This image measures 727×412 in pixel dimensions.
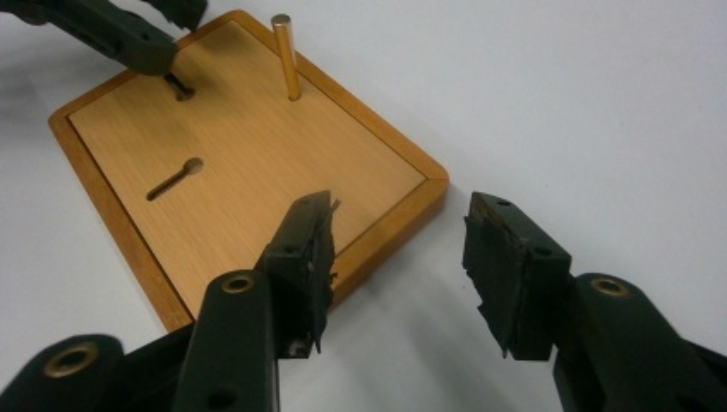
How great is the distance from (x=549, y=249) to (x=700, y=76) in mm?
198

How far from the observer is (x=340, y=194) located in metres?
0.155

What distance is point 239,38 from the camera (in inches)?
8.08

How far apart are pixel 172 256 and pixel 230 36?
12.9 cm

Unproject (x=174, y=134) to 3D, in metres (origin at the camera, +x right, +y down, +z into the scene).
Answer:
(-0.090, -0.034, 0.177)

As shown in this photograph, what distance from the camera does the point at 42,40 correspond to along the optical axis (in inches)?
10.08

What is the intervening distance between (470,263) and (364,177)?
0.067 meters

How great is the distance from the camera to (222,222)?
15.4cm

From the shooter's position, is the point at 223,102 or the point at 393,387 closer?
the point at 393,387

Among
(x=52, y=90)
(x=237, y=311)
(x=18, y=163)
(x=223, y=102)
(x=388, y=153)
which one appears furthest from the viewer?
(x=52, y=90)

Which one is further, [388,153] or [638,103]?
[638,103]

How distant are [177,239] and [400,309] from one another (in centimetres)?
9.5

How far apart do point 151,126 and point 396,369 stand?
15.9 cm

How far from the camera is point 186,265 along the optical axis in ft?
0.479

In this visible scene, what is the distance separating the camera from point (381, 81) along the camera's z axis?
211mm

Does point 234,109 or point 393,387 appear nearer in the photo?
point 393,387

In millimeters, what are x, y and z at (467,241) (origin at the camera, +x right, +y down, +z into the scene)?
(31, 10, 110)

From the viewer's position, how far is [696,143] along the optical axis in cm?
17.5

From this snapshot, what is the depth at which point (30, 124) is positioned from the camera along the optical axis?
21.9 cm

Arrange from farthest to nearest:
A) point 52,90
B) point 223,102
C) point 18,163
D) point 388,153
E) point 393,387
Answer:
point 52,90 > point 18,163 > point 223,102 > point 388,153 > point 393,387

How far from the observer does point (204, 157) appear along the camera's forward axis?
0.169 m

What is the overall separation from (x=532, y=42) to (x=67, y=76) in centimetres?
28.9

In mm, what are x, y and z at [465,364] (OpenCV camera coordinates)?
(39, 59, 139)
